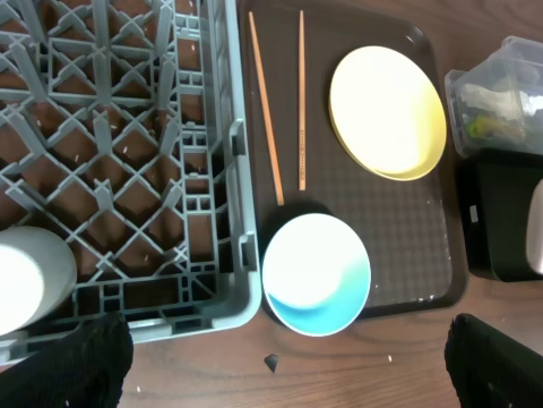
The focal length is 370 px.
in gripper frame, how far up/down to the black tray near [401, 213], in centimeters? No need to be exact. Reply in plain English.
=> Move the gripper 15 cm down.
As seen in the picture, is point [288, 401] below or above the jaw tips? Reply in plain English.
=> Point [288, 401] appears below the jaw tips in the picture.
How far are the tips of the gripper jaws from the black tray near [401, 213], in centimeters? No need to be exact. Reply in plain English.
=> It measures 41 cm.
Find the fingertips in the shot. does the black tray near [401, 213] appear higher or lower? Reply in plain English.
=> In the shot, the black tray near [401, 213] appears higher than the fingertips.
